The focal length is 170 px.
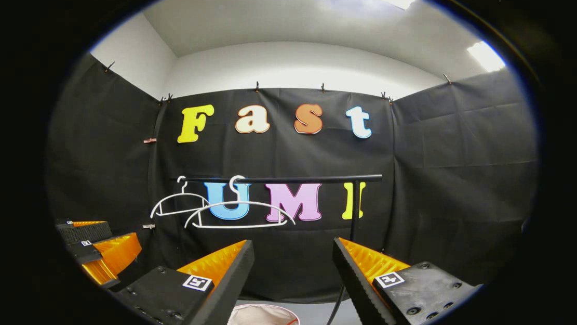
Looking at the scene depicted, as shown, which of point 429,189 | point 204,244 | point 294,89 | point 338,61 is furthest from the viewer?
point 338,61

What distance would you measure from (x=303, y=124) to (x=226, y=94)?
2.132ft

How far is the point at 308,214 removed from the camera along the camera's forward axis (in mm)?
994

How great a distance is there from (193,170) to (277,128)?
0.66 m

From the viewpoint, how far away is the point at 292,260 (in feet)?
3.04

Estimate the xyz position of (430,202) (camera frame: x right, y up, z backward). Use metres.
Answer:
(0.920, -0.279, -0.753)

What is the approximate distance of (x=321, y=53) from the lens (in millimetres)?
1590

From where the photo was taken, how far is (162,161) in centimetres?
98.8

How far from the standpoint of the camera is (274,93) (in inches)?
45.18

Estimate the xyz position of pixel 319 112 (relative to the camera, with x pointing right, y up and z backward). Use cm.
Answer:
(21.7, 40.9, -112.8)

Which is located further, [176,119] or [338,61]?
[338,61]

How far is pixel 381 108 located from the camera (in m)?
1.15

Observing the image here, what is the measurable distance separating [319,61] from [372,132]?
3.868 feet

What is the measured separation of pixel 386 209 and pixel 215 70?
220.5cm

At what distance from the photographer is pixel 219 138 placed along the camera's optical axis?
105.4 centimetres

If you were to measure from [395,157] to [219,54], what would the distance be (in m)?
2.26

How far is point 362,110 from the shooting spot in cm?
114.1

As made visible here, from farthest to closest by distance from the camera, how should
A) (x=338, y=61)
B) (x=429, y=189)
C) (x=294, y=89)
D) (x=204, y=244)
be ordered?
(x=338, y=61), (x=294, y=89), (x=204, y=244), (x=429, y=189)

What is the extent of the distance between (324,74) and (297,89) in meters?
0.63

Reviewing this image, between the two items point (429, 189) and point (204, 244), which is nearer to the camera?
point (429, 189)

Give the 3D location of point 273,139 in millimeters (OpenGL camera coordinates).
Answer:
(-95, 171, -1082)

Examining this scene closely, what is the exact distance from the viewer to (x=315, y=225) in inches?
38.59

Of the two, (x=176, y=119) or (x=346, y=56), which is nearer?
(x=176, y=119)
